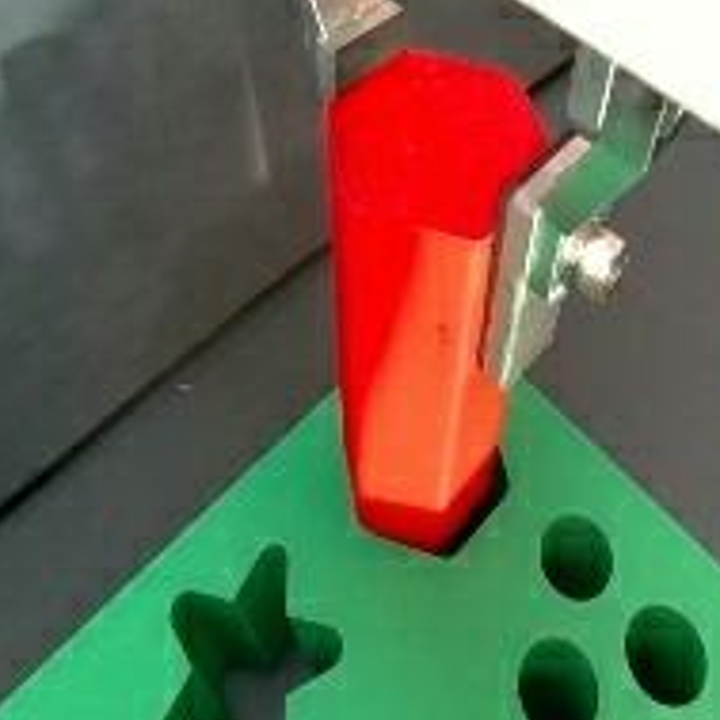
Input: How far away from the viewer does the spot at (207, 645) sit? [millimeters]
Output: 208 mm
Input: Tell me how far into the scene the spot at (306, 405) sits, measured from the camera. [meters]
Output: 0.289 m
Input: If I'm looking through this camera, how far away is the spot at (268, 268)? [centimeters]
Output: 32.3 cm
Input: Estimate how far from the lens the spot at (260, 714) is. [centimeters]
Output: 21.3 cm
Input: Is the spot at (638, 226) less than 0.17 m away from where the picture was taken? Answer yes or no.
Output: No
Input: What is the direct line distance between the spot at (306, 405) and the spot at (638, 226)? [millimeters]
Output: 194 mm
